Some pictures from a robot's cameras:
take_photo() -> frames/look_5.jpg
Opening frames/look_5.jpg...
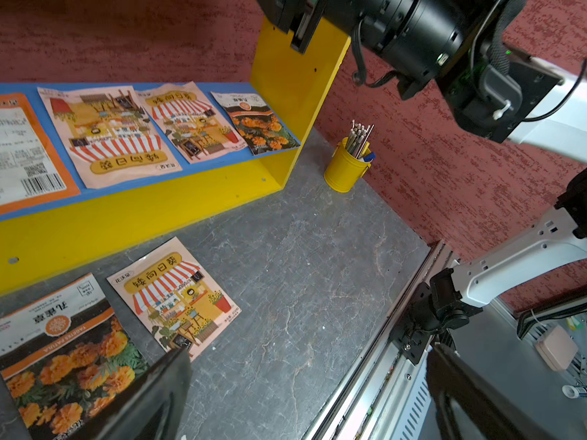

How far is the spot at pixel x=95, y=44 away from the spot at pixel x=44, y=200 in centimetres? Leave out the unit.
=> 37.8
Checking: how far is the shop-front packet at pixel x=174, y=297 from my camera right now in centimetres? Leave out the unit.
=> 40.8
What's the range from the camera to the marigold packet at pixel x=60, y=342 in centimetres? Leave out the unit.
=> 33.2
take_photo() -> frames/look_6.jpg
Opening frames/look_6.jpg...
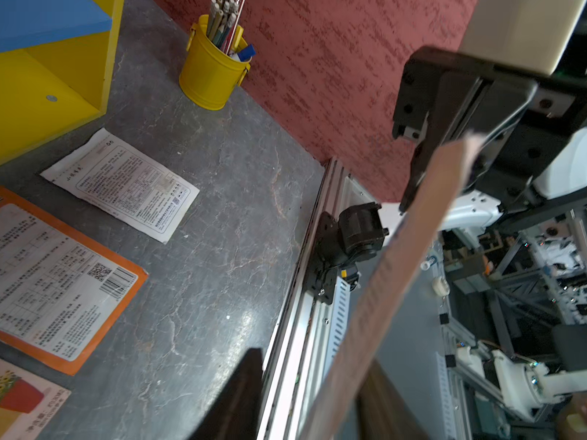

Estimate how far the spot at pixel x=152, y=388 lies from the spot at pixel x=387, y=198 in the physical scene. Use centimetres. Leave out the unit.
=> 71.5
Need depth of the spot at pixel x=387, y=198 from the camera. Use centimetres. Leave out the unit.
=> 77.7
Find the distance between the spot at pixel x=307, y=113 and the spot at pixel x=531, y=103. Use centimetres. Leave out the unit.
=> 57.7
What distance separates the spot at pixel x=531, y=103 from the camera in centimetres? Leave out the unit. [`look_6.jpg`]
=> 13.4
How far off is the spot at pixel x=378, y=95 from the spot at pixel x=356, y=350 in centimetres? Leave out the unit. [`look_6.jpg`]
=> 63.7
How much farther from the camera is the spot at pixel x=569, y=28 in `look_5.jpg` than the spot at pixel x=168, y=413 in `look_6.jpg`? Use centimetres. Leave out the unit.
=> 16.6
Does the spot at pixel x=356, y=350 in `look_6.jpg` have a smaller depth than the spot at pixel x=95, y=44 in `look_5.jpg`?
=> Yes.
